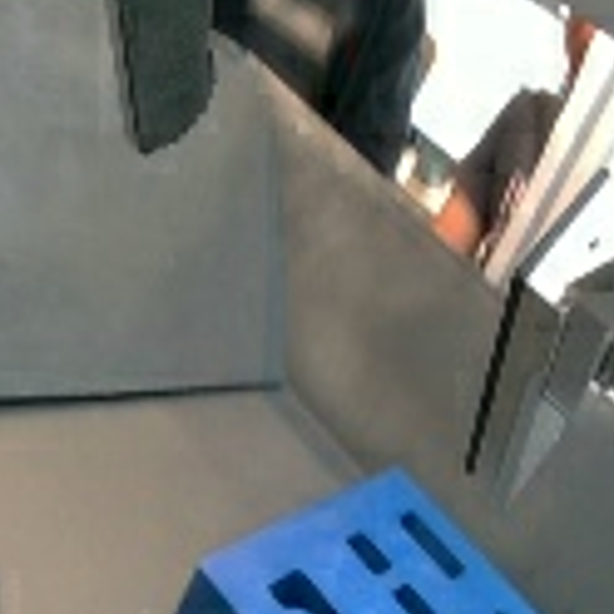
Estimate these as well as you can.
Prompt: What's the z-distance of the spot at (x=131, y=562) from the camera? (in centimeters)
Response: ~38.0 cm

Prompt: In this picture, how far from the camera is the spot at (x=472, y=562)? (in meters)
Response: ~0.482 m

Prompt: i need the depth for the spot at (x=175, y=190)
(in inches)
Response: ~22.2 in

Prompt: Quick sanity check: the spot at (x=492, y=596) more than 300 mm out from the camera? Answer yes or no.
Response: Yes

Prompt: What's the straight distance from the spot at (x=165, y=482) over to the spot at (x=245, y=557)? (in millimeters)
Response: ~119 mm

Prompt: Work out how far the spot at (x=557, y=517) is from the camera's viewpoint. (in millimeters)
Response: ~552 mm

